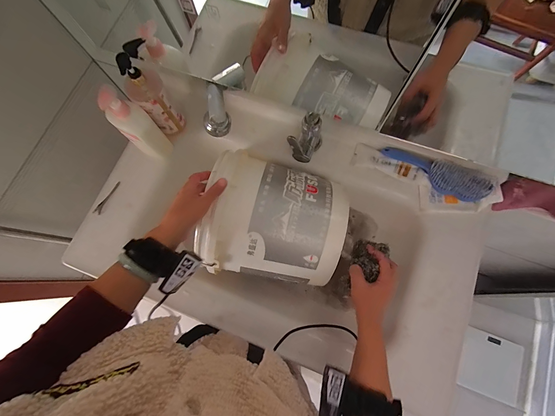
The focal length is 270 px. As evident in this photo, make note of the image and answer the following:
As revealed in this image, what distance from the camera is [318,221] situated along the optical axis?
47.9 centimetres

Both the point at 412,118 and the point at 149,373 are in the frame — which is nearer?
the point at 149,373

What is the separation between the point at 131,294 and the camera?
37.9 centimetres

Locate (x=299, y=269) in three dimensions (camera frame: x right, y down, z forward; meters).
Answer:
(0.041, 0.117, 0.504)

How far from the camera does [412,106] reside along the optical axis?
1.814ft

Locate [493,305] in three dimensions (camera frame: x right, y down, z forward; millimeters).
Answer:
(1166, 525, 1430)

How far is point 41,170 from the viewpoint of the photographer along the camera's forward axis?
72.6cm

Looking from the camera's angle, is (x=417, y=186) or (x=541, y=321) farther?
(x=541, y=321)

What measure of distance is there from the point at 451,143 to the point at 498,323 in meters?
1.333

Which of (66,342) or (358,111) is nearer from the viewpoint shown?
(66,342)

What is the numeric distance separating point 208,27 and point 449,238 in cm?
77.2

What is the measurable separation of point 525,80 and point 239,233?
204.0cm

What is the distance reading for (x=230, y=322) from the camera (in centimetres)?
52.1

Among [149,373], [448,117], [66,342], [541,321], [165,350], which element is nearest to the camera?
[149,373]

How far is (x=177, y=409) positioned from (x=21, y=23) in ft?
3.512

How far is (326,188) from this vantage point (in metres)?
0.517

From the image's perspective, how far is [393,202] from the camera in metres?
0.597

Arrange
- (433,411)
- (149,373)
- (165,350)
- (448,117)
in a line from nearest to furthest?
(149,373) < (165,350) < (433,411) < (448,117)

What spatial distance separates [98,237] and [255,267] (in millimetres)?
352

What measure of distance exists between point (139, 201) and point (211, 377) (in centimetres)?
44.0

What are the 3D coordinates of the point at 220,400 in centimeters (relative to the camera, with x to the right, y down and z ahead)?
(-5.4, 18.3, 25.2)

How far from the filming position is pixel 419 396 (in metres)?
0.478

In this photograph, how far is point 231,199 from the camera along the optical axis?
46.1 centimetres
